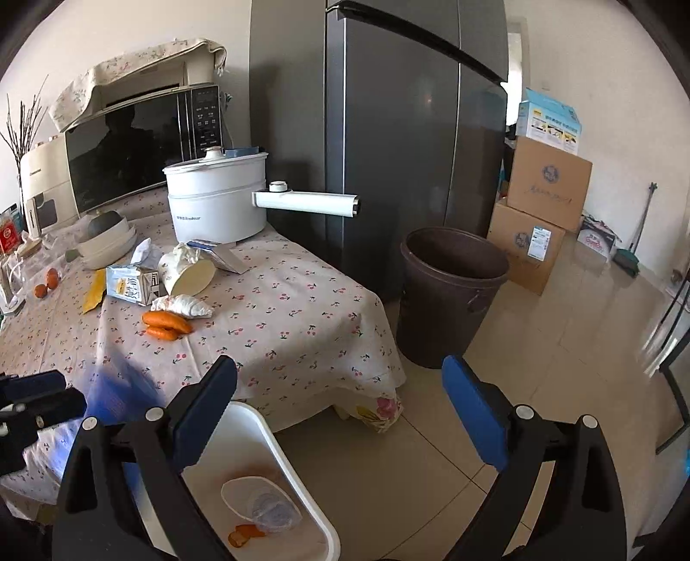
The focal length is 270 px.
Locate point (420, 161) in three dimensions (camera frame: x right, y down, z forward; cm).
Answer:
(20.9, -31.8, 61.0)

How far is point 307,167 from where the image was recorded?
0.602 metres

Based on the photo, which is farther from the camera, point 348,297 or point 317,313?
point 348,297

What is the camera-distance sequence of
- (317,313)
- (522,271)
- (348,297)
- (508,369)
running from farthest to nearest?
1. (522,271)
2. (508,369)
3. (348,297)
4. (317,313)

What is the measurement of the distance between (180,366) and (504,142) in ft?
4.138

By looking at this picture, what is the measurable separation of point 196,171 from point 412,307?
52.0cm

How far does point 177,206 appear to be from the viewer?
1.435 ft

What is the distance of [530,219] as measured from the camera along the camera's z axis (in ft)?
2.657

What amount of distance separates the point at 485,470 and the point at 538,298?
2.564ft

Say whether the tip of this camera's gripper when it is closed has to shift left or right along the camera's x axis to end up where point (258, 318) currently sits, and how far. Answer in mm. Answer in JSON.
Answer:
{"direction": "left", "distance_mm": 100}

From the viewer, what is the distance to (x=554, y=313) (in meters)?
0.794

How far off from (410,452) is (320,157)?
0.658 m

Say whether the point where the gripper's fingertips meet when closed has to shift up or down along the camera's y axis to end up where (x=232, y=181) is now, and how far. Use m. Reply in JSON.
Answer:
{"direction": "up", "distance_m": 0.228}

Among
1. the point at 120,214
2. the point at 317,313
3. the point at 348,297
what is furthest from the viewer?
the point at 120,214

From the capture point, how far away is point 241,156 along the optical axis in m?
0.438

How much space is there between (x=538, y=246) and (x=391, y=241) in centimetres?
65.8

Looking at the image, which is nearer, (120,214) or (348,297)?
(348,297)

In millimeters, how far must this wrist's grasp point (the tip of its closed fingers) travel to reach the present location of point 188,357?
213

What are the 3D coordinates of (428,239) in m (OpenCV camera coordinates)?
(0.222, -0.116, 0.637)

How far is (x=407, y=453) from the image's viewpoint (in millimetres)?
446

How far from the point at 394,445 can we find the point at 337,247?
45.5cm

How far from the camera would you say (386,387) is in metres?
0.374

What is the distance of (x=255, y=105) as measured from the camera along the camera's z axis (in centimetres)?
74.7

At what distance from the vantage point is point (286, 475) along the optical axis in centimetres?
20.9

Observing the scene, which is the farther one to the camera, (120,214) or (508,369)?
(508,369)

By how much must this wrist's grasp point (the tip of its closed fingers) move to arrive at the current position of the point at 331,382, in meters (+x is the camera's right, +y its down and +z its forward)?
(-0.014, 0.111, 0.258)

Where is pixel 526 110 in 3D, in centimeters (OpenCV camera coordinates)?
(70.3, -65.8, 64.4)
